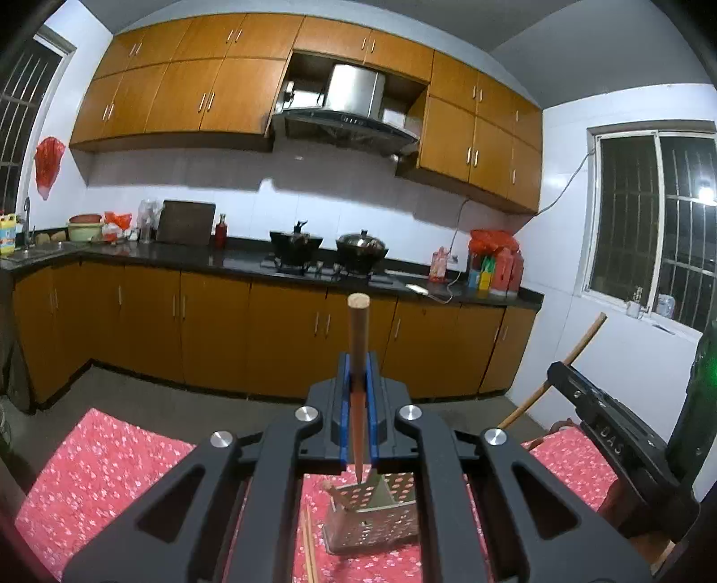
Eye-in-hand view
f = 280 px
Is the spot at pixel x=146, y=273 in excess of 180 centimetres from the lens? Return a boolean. false
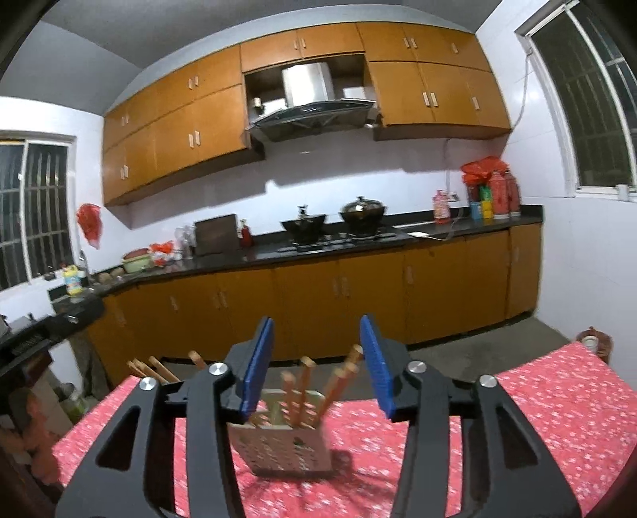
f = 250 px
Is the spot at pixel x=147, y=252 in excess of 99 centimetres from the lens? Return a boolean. true
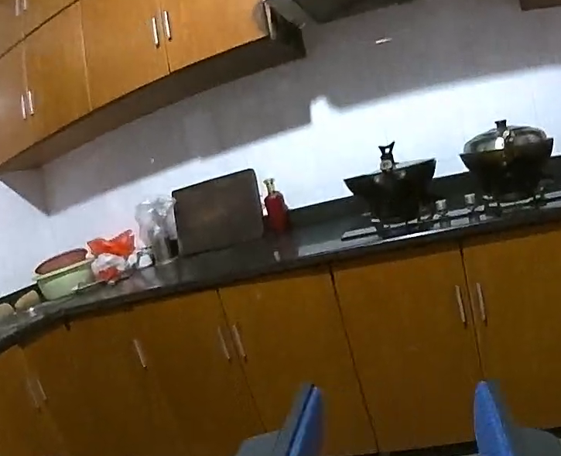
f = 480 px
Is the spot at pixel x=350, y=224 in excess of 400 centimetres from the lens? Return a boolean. false
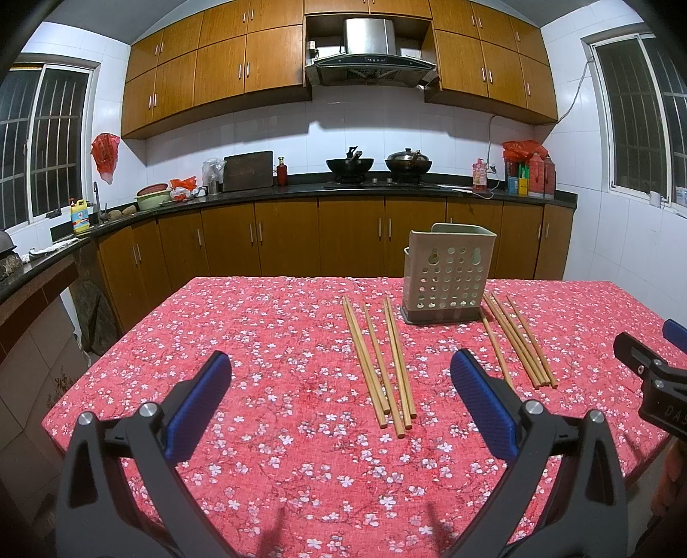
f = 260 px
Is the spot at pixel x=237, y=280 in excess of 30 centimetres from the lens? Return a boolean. true
